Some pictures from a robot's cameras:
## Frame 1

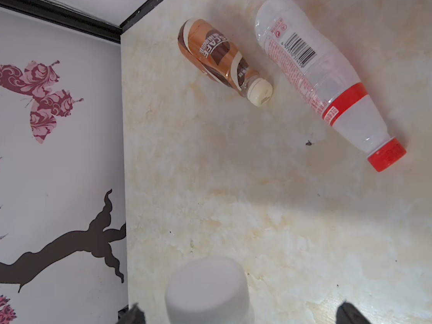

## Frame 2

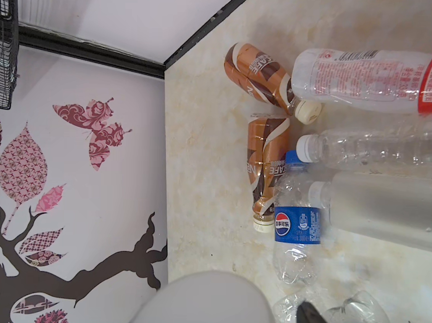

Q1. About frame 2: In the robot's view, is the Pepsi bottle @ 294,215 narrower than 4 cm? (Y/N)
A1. N

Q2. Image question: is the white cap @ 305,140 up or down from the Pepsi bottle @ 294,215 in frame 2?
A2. up

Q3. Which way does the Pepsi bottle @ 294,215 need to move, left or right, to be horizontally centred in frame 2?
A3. left

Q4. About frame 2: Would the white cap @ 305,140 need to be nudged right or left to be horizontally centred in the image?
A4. left

